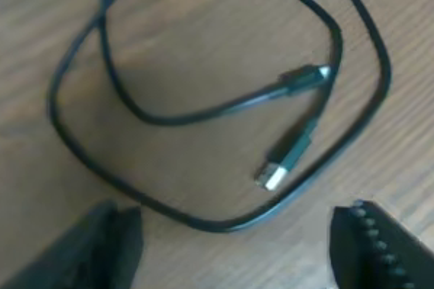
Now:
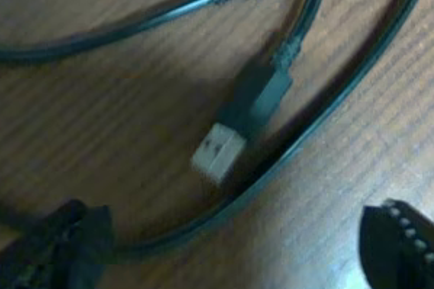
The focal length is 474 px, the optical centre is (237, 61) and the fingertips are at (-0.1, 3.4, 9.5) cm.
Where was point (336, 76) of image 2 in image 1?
[336, 141]
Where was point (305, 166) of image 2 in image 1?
[318, 189]
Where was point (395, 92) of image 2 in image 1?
[371, 151]
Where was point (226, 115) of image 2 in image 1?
[275, 158]
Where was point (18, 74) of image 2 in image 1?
[163, 132]
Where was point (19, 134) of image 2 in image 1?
[164, 164]
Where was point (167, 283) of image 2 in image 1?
[241, 247]
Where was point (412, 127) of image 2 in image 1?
[381, 171]
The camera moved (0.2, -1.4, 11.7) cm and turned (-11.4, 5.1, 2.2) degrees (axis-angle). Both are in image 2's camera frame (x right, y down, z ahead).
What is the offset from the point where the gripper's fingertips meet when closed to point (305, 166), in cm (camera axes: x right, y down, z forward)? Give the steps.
In image 1: (318, 189)
Lens distortion: small
Corrected for the turn = (318, 189) rotated by (11.4, -5.1, -2.2) degrees = (276, 89)
Shift in y = 89 - 166 = -77 px
Pixels from centre = 89 - 61 = 28 px
Depth = (focal length * move down - pixels from centre * move ahead) / shift = (474 * (-1.4) - 28 * 11.7) / (-77) = (-663.6 - 327.6) / (-77) = -991.2 / (-77) = 12.9 cm
Right of the camera = (x - centre x) * depth / focal length = (305 - 237) * 12.9 / 474 = 1.9 cm
Down from the camera = (y - centre y) * depth / focal length = (166 - 61) * 12.9 / 474 = 2.9 cm
From the fingertips = (right, down, depth) - fingertips = (1.9, 2.9, 12.9) - (-0.1, 3.4, 9.5) = (2.0, -0.5, 3.4) cm
Would the fingertips close on that exact spot? no
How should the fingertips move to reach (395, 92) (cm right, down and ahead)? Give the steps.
In image 1: (371, 151)
Lens distortion: small
Corrected for the turn = (371, 151) rotated by (11.4, -5.1, -2.2) degrees = (326, 51)
Shift in x = 326 - 395 = -69 px
Pixels from centre = 326 - 237 = 89 px
Depth = (focal length * move right - pixels from centre * move ahead) / shift = (474 * 0.2 - 89 * 11.7) / (-69) = (94.8 - 1041.3) / (-69) = -946.5 / (-69) = 13.7 cm
Right of the camera = (x - centre x) * depth / focal length = (395 - 237) * 13.7 / 474 = 4.6 cm
Down from the camera = (y - centre y) * depth / focal length = (92 - 61) * 13.7 / 474 = 0.9 cm
From the fingertips = (right, down, depth) - fingertips = (4.6, 0.9, 13.7) - (-0.1, 3.4, 9.5) = (4.7, -2.5, 4.2) cm
Would the fingertips close on that exact spot? no
